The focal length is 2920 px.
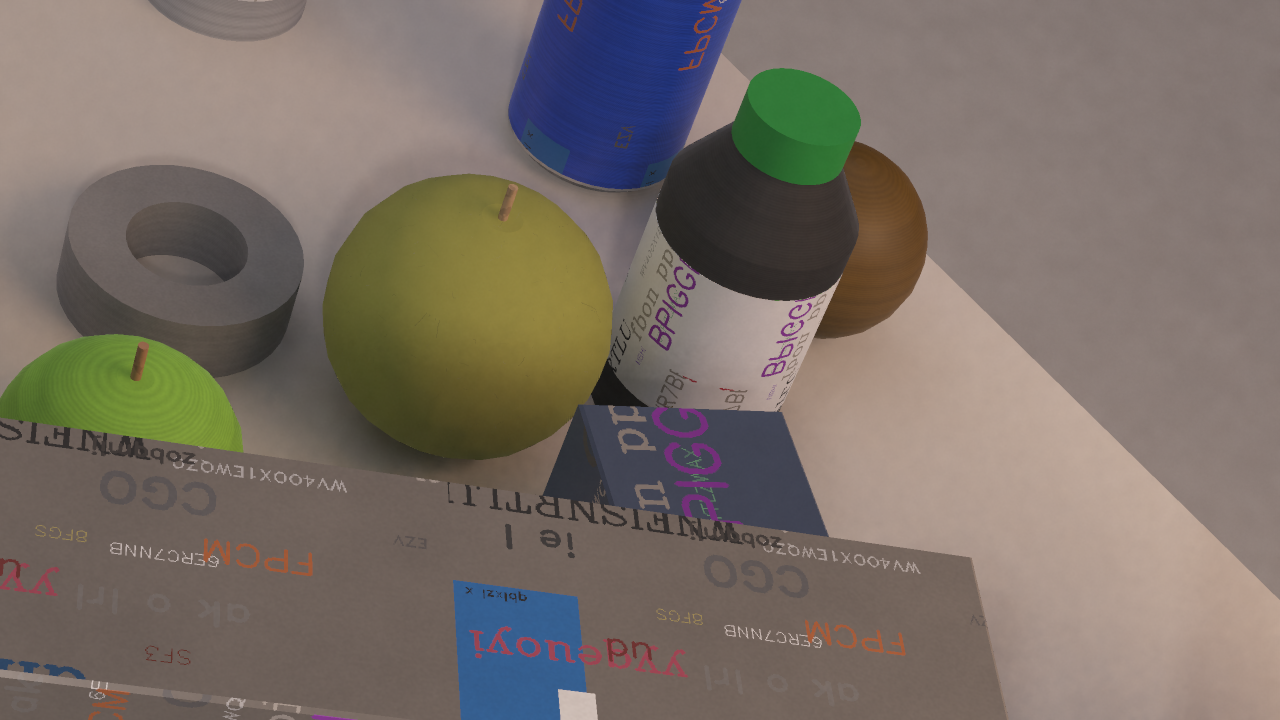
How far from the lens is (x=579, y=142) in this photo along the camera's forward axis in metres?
0.839

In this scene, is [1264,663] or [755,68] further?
[755,68]

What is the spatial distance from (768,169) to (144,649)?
1.056 ft

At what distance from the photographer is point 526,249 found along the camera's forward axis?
28.33 inches

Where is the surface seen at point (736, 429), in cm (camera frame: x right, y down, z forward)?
(2.3, 1.6, 69.2)

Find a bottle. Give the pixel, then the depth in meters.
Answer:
[739, 255], 0.732 meters

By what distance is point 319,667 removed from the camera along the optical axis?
1.461ft

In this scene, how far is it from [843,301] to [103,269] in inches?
7.94

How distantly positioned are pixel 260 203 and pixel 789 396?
15.6 centimetres

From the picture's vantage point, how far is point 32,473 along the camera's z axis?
1.498 ft

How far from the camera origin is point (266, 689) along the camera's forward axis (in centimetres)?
43.9

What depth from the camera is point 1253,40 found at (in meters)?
2.260

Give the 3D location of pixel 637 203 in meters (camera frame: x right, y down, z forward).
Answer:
(-0.001, -0.046, 0.856)

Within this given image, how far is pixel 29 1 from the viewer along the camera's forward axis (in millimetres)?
841

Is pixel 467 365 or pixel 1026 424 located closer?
pixel 467 365

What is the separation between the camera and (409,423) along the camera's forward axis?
0.725 m

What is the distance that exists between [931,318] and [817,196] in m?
0.134

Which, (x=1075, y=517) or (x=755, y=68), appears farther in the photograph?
(x=755, y=68)
